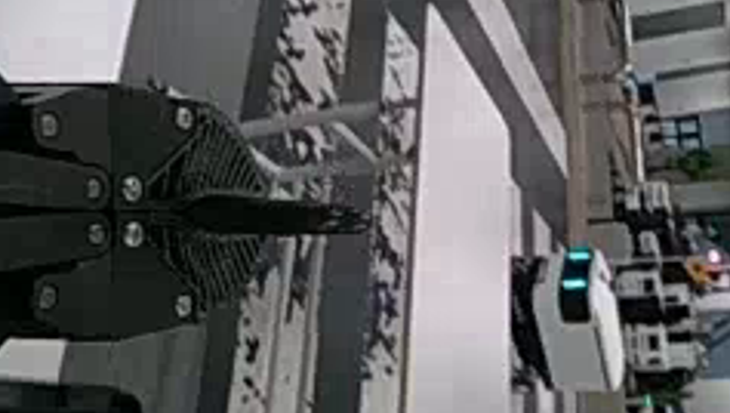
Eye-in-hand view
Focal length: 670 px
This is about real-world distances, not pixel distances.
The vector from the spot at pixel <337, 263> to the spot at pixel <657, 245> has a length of 23.1 feet.
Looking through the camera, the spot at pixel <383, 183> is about 9.2 feet away.
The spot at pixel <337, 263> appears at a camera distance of 7.9 feet.
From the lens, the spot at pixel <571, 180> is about 21.4 feet away.
